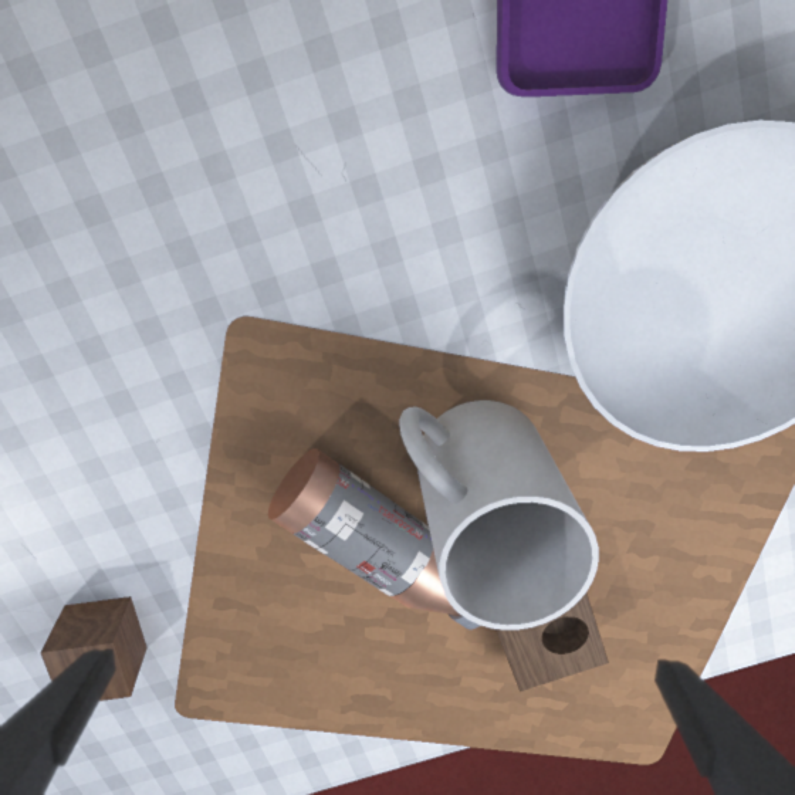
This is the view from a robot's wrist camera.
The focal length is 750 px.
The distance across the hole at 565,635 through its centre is 3.1 cm.
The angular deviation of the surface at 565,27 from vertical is 90 deg.
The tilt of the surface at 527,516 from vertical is 0 deg.
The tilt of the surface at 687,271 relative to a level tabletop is 0 deg.
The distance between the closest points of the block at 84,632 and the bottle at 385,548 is 12.0 cm.
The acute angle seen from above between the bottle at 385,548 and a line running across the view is 41 deg.
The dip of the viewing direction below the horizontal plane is 66 deg.
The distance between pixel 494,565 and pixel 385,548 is 6.2 cm.
